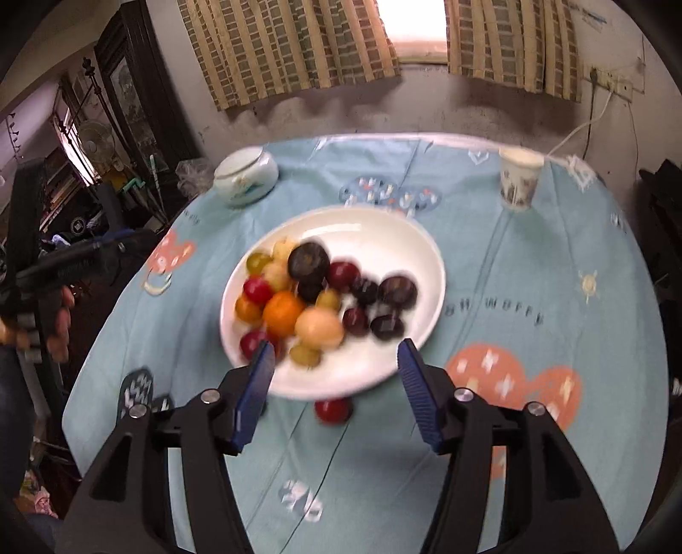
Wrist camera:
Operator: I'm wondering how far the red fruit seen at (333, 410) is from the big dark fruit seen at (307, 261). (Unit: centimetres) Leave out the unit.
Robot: 14.4
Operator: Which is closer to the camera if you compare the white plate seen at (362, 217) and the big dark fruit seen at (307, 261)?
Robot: big dark fruit
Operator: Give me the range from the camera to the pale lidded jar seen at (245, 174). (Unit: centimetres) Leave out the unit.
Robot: 43.5
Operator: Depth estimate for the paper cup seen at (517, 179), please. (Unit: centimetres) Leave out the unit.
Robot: 28.1
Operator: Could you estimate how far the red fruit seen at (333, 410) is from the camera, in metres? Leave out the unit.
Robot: 0.201
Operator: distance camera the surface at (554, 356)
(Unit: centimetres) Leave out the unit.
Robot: 18.4
